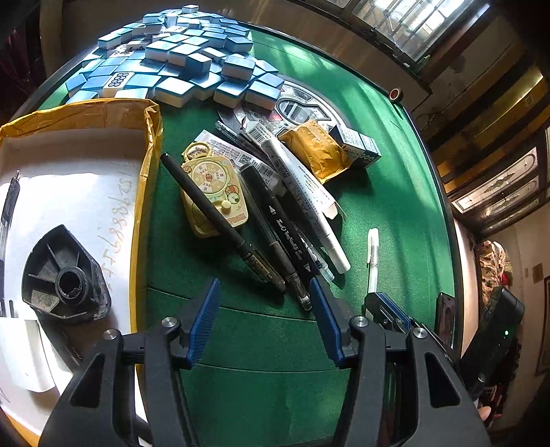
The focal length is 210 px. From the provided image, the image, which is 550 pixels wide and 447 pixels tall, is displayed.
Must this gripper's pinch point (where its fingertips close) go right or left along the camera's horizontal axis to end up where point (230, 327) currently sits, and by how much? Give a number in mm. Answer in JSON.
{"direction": "left", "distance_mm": 25}

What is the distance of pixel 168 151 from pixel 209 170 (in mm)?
61

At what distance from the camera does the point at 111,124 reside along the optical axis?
0.463 feet

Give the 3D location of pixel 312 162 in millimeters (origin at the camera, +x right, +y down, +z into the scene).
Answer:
(51, -67, 214)

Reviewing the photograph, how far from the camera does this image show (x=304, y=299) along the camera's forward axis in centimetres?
17.0

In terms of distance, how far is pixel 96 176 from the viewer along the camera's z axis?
139mm

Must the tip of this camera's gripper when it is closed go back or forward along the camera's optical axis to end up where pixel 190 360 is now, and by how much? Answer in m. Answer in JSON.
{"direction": "back", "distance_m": 0.068}

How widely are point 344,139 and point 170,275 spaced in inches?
9.33

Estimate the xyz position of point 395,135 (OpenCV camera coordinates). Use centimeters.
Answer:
(30.8, -21.4, 39.7)

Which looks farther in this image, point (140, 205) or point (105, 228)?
point (105, 228)

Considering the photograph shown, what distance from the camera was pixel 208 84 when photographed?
0.210 m

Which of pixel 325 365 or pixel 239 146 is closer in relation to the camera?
pixel 325 365

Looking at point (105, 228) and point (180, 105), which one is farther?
point (180, 105)

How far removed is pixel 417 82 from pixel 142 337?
1679 millimetres

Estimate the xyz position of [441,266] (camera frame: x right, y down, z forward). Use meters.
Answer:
(0.332, 0.075, 0.289)

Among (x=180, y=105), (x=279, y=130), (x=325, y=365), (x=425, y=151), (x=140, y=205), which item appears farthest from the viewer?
(x=425, y=151)

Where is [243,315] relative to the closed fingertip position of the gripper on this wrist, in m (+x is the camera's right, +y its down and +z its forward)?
(-0.016, 0.035, 0.024)

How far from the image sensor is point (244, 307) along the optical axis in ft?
0.516

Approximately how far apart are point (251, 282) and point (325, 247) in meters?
0.076

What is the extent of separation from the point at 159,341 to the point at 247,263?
96 millimetres

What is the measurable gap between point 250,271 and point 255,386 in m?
0.099

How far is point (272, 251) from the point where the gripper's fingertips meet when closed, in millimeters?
45

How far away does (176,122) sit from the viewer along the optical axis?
0.199m

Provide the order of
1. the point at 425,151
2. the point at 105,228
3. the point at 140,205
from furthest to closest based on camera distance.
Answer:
the point at 425,151, the point at 105,228, the point at 140,205

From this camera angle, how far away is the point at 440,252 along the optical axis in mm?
301

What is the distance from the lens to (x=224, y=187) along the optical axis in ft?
0.536

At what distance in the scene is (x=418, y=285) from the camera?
24.4cm
